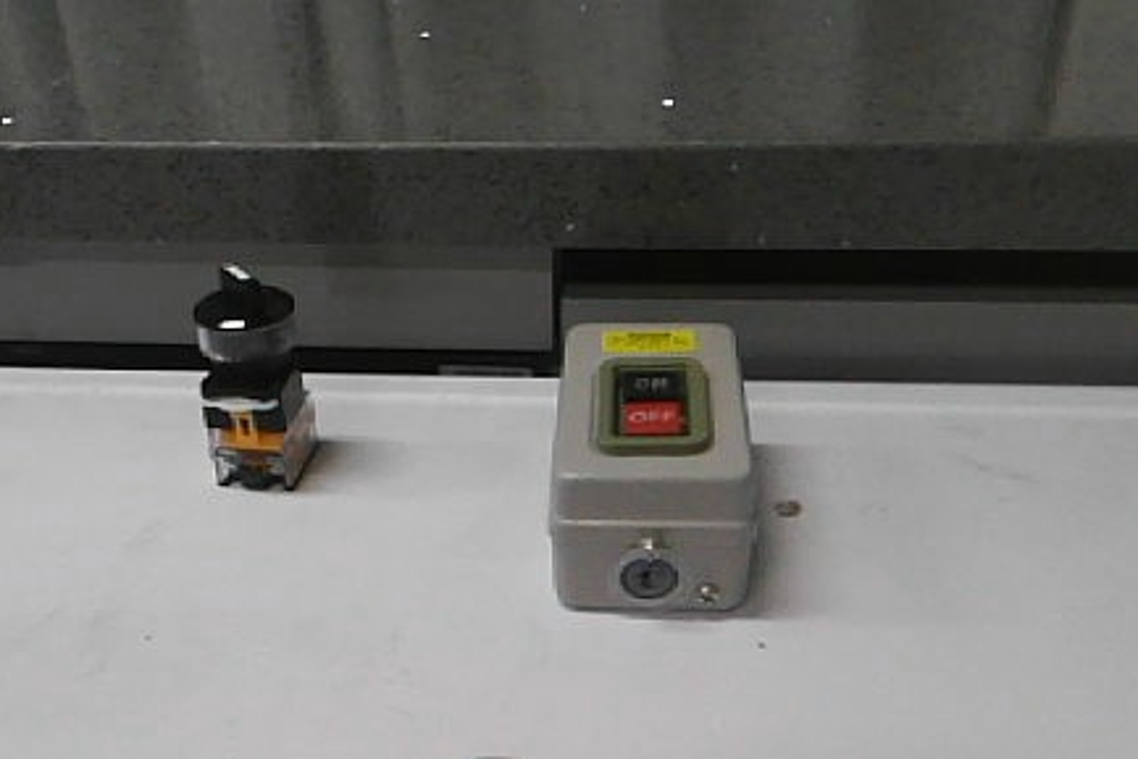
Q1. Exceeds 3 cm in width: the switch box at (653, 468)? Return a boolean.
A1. true

